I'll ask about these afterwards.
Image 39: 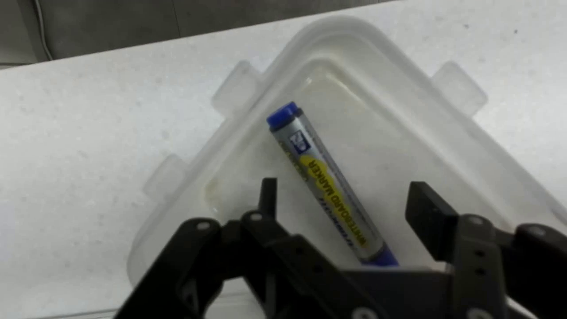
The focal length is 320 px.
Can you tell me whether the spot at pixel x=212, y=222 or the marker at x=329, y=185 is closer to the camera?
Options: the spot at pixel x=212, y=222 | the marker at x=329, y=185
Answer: the spot at pixel x=212, y=222
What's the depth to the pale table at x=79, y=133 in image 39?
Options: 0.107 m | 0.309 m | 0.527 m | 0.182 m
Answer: 0.182 m
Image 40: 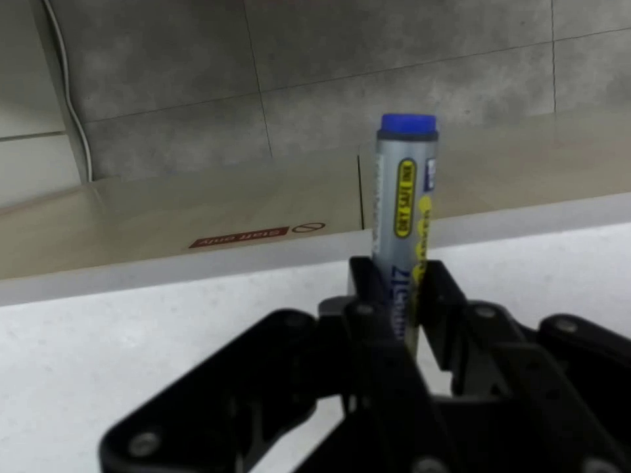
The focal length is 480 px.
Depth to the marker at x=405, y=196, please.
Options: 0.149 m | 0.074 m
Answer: 0.149 m
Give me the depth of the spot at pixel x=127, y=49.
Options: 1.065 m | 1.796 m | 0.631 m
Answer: 1.065 m
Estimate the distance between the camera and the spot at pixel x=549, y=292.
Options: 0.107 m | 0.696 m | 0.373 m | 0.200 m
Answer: 0.200 m
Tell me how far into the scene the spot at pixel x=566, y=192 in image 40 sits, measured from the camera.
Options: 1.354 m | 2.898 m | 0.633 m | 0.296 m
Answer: 0.296 m
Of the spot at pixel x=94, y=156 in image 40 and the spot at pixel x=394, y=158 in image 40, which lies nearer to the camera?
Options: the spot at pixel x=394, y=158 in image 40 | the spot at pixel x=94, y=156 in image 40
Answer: the spot at pixel x=394, y=158 in image 40
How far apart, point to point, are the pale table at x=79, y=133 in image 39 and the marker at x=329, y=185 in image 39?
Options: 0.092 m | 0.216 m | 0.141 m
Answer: 0.141 m
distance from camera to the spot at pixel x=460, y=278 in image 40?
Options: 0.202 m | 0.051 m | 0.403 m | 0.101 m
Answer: 0.202 m
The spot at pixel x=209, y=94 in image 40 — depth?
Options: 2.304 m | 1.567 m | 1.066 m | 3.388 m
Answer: 1.066 m
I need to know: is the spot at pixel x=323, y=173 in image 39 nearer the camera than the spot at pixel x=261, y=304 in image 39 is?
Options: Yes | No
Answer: No
